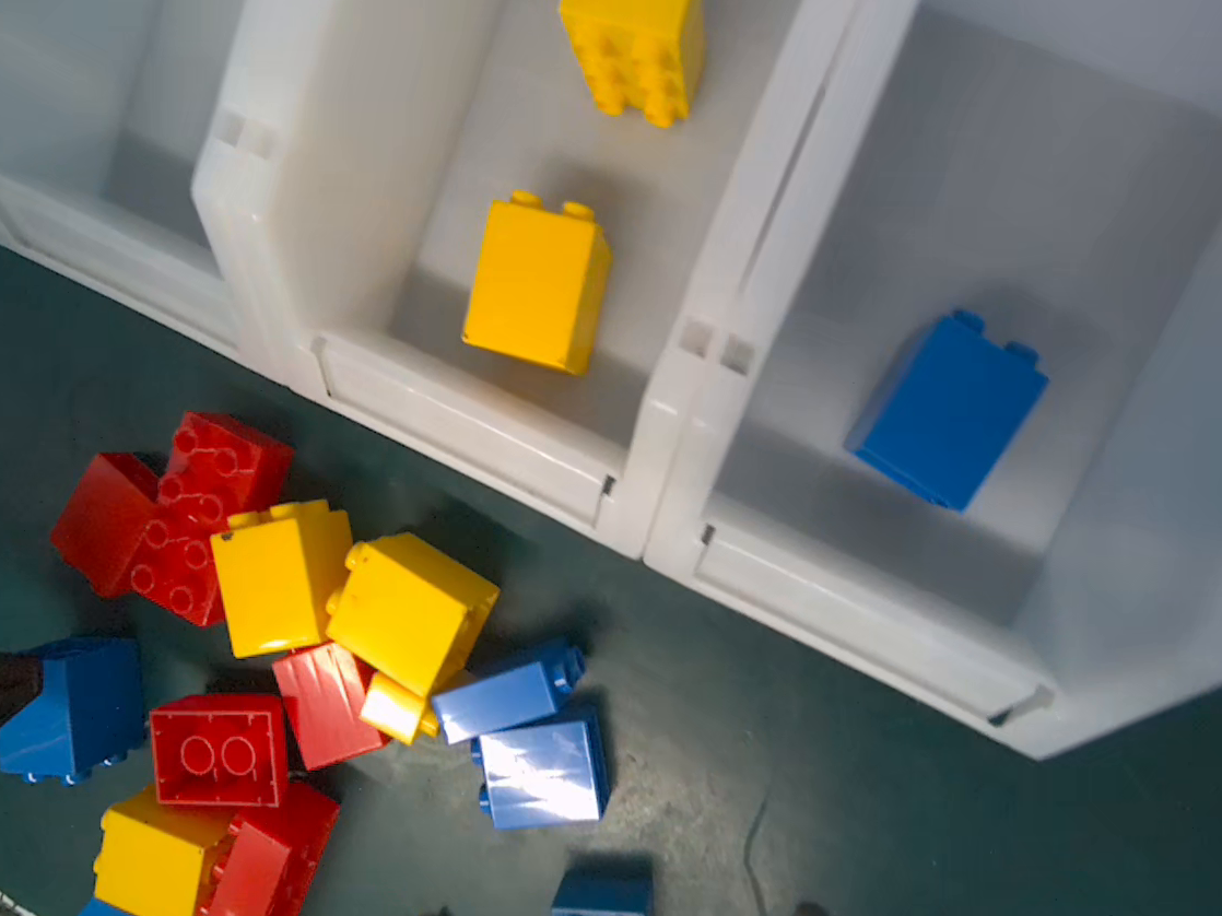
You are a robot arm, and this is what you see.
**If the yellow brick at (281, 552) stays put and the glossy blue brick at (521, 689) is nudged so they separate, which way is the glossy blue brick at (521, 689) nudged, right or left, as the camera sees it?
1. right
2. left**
1

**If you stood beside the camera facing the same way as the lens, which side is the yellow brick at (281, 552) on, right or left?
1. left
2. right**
1

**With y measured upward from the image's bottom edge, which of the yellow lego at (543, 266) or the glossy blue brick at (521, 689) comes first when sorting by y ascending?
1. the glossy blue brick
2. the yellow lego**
1

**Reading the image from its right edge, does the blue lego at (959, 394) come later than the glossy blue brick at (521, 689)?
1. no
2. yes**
1

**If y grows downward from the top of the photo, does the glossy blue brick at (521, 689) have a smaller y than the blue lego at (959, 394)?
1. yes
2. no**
2

